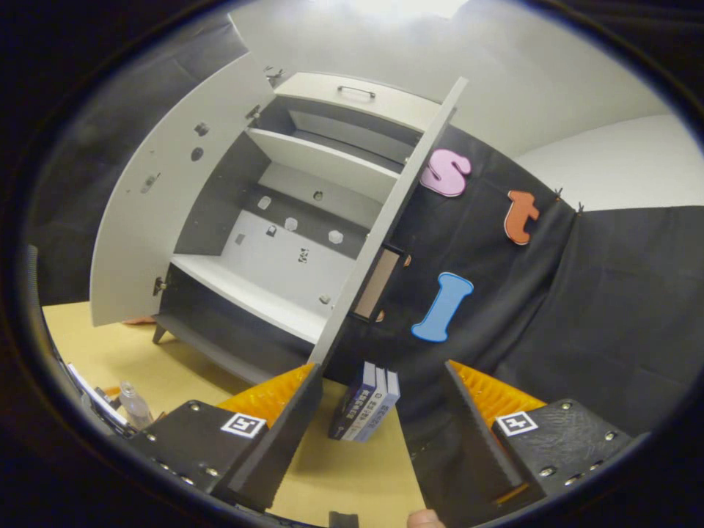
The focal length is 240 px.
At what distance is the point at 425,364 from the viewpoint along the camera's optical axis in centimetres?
87.0

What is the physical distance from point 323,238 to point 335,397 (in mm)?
614

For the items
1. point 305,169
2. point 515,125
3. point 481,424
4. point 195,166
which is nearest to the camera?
point 481,424

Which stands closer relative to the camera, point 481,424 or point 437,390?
point 481,424

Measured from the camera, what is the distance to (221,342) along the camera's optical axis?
551mm

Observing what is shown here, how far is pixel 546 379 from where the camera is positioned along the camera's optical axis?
557mm

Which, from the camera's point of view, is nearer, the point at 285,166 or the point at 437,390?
the point at 285,166

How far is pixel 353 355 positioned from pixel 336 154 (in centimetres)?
81.2

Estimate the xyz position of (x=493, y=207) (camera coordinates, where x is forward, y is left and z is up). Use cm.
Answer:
(78.9, -55.5, 26.0)

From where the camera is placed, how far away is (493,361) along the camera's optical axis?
0.828 meters

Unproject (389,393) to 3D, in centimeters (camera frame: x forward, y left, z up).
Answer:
(47.0, -8.1, -34.5)

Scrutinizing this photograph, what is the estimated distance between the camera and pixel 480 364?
0.848m

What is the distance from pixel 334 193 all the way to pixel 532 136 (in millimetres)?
1719

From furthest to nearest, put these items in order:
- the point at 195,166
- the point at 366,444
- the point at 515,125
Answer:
the point at 515,125
the point at 366,444
the point at 195,166

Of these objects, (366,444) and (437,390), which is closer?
(366,444)

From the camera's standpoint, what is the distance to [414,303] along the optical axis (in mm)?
852

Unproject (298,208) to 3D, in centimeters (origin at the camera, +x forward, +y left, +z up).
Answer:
(73.0, 17.5, 20.3)

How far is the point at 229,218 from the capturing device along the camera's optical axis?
0.680 m

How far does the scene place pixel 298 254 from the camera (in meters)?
0.736

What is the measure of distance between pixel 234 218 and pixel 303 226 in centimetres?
24.5

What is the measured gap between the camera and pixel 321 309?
0.742 meters

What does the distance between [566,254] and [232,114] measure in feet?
4.505

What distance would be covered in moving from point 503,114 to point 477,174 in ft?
3.506
